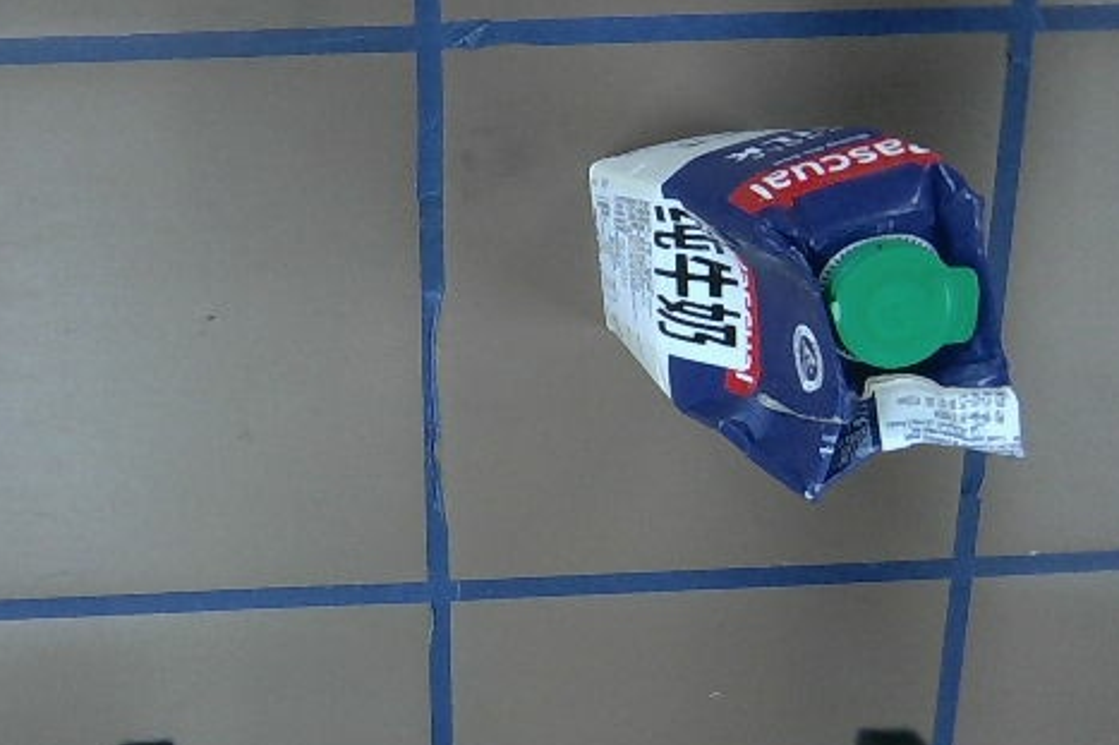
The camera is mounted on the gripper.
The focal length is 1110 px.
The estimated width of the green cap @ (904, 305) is 3.6 cm.
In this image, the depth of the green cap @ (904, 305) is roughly 27.5 cm.
